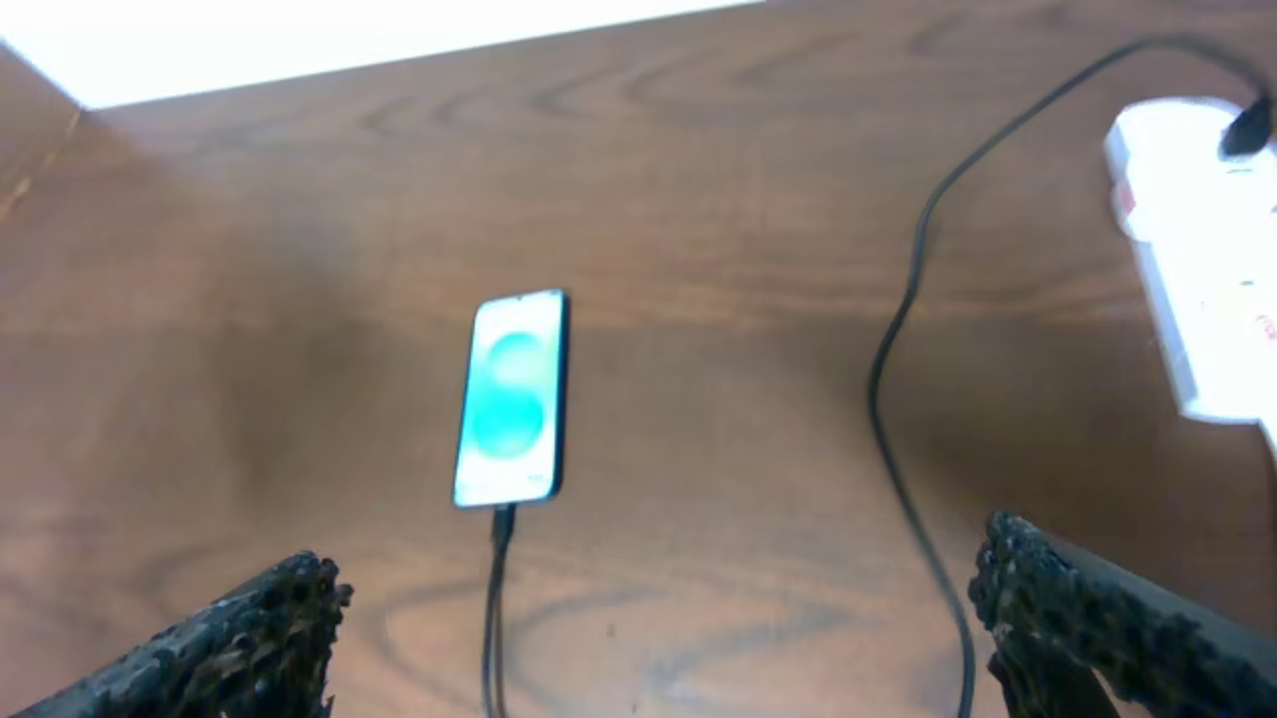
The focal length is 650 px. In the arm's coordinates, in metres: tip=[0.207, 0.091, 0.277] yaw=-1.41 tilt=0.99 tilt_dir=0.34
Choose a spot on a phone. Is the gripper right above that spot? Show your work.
Phone: pixel (515, 377)
Spot straight below the gripper: (778, 700)
Offset right in the picture: about -0.162 m
Offset up in the picture: about 0.204 m
Picture right, in the arm's axes = (cos(yaw), sin(yaw)) = (cos(-1.41), sin(-1.41)) = (0.160, -0.987)
Picture up, in the arm's axes = (-sin(yaw), cos(yaw)) = (0.987, 0.160)
Move = offset right * picture right + offset up * picture up = -0.162 * (0.160, -0.987) + 0.204 * (0.987, 0.160) = (0.175, 0.193) m
Goal = tip + move = (0.207, 0.091) + (0.175, 0.193) = (0.382, 0.284) m
Distance to move = sqrt(0.175^2 + 0.193^2) = 0.261 m
Lined up (within 0.02 m)? 0.261 >= 0.02, so no
